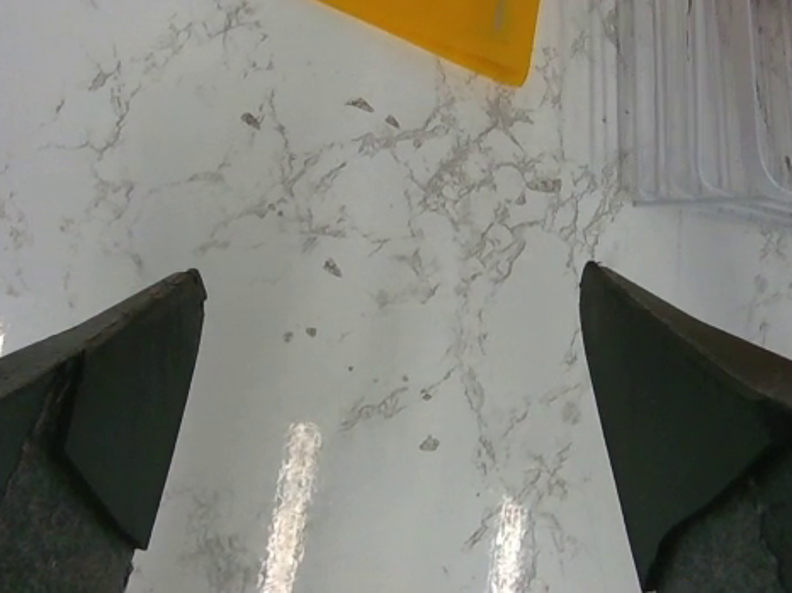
The lateral shift required before the jaws line up with the rack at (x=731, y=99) is 25.8 cm to the right.
The gripper's remaining advance to be level with the rack is 30.0 cm.
